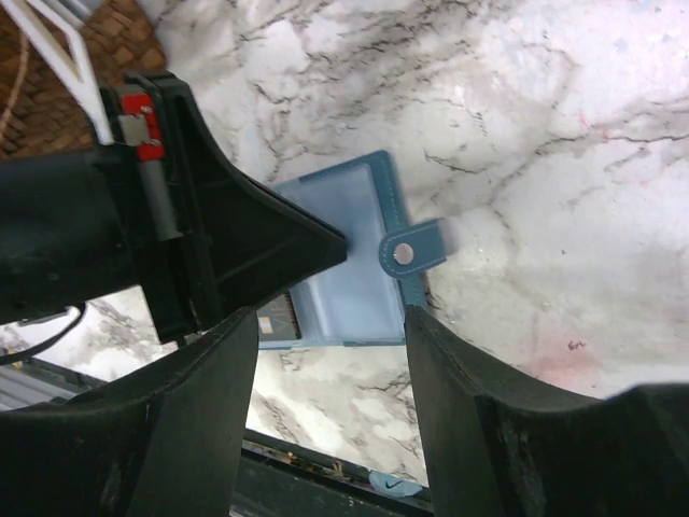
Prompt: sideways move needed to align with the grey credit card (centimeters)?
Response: left by 3.6 centimeters

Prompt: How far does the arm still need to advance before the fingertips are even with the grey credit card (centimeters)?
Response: about 5.7 centimeters

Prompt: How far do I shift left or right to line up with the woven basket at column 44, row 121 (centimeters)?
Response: left by 17.7 centimeters

